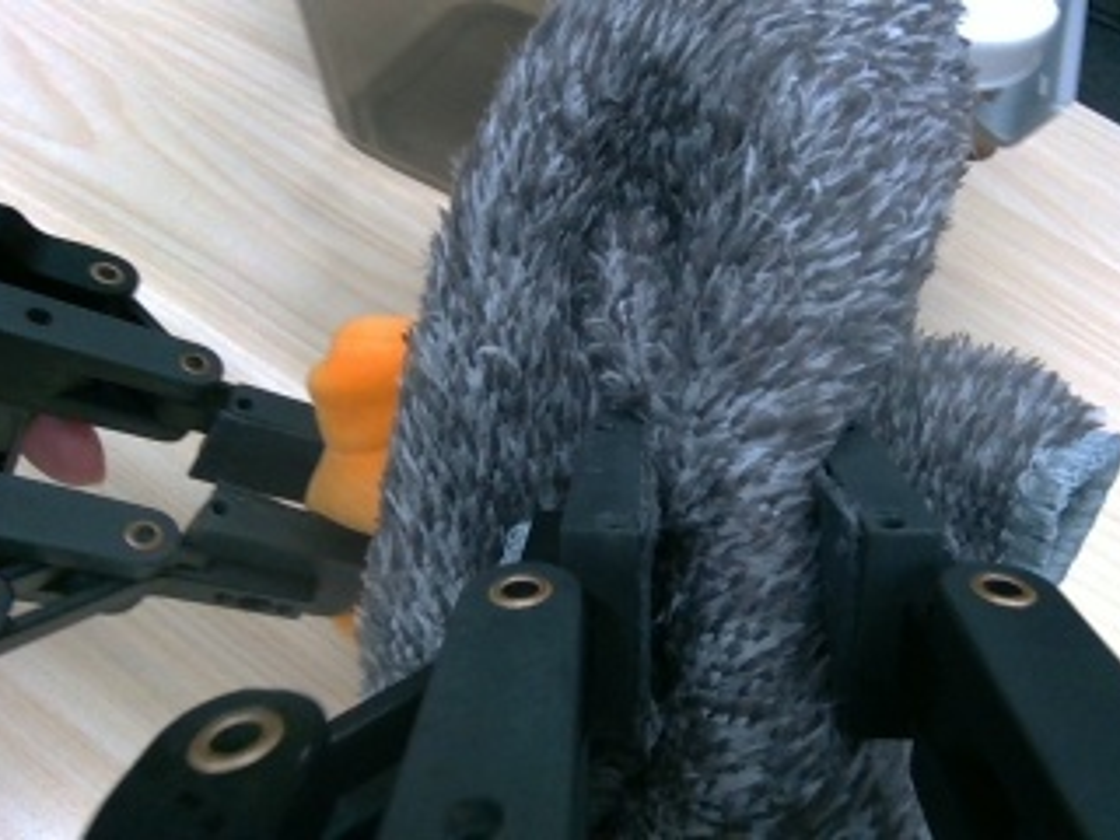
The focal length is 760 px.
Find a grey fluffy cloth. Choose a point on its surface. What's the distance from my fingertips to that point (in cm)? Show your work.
Where the fingertips would meet: pixel (712, 478), depth ≈ 11.2 cm
Grey fluffy cloth: pixel (712, 169), depth ≈ 8.8 cm
Ahead = object depth - fingertip depth = 8.8 - 11.2 = -2.4 cm
Right of the fingertips ≈ -0.2 cm
Down from the fingertips ≈ -3.8 cm
Straight-line distance = sqrt(ahead^2 + right^2 + down^2) = sqrt((-2.4)^2 + (-0.2)^2 + (-3.8)^2) = 4.5 cm
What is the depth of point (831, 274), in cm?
8.5
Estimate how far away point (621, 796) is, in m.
0.084
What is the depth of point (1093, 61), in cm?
170.3
